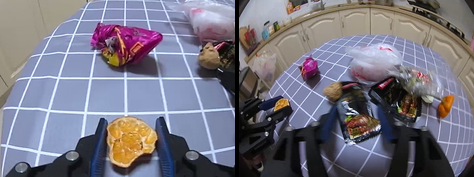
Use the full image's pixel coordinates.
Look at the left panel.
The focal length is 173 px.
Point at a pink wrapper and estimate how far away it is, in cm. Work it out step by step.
Position in the image: (125, 45)
Edge pixels: (123, 66), (128, 27)
Apparent size = √((128 - 123)² + (66 - 27)²) = 39 px
True size ≈ 3.9 cm
Distance = focal length · true size / apparent size = 173 · 3.9 / 39 = 17.3 cm
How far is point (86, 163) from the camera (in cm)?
7.4
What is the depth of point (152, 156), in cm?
11.5
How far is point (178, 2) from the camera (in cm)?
29.7
